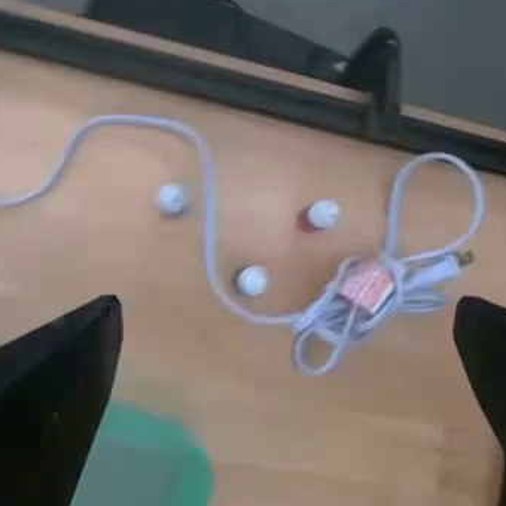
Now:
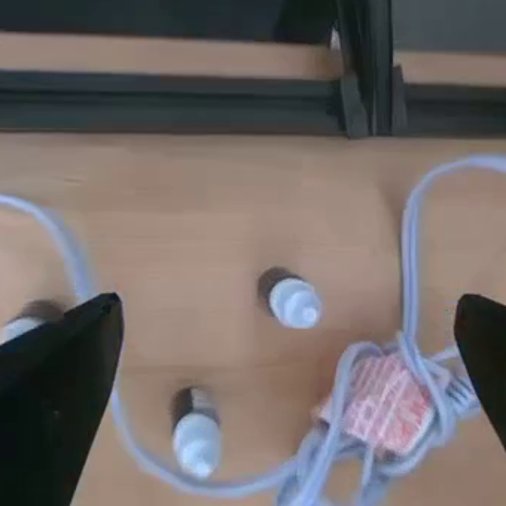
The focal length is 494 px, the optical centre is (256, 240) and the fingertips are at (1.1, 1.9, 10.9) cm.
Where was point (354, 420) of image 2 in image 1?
[347, 286]
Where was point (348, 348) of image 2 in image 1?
[348, 258]
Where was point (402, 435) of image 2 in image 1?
[374, 296]
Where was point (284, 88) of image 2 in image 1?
[337, 103]
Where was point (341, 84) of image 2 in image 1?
[369, 108]
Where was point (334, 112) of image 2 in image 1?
[361, 120]
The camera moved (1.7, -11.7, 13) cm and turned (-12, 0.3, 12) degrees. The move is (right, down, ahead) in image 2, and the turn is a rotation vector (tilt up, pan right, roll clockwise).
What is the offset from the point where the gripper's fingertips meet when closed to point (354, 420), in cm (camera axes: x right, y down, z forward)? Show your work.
In image 1: (347, 286)
Lens distortion: small
Corrected for the turn = (347, 286) rotated by (12, -0.3, -12) degrees = (342, 163)
Parallax in y = 163 - 420 = -257 px
Pixels from centre = 163 - 240 = -77 px
Depth = (focal length * move down - pixels from centre * move ahead) / parallax = (494 * (-11.7) - (-77) * 13) / (-257) = (-5779.8 - (-1001)) / (-257) = -4778.8 / (-257) = 18.6 cm
Right of the camera = (x - centre x) * depth / focal length = (354 - 256) * 18.6 / 494 = 3.7 cm
Down from the camera = (y - centre y) * depth / focal length = (420 - 240) * 18.6 / 494 = 6.8 cm
Offset = (right, down, depth) - fingertips = (3.7, 6.8, 18.6) - (1.1, 1.9, 10.9) = (2.6, 4.9, 7.7) cm
Would the fingertips close on that exact spot? no
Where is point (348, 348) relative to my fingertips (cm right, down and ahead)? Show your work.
In image 1: (348, 258)
Lens distortion: small
Corrected for the turn = (348, 258) rotated by (12, -0.3, -12) degrees = (338, 135)
Parallax in y = 135 - 348 = -213 px
Pixels from centre = 135 - 240 = -105 px
Depth = (focal length * move down - pixels from centre * move ahead) / parallax = (494 * (-11.7) - (-105) * 13) / (-213) = (-5779.8 - (-1365)) / (-213) = -4414.8 / (-213) = 20.7 cm
Right of the camera = (x - centre x) * depth / focal length = (348 - 256) * 20.7 / 494 = 3.9 cm
Down from the camera = (y - centre y) * depth / focal length = (348 - 240) * 20.7 / 494 = 4.5 cm
Offset = (right, down, depth) - fingertips = (3.9, 4.5, 20.7) - (1.1, 1.9, 10.9) = (2.8, 2.6, 9.8) cm
Would the fingertips close on that exact spot? no
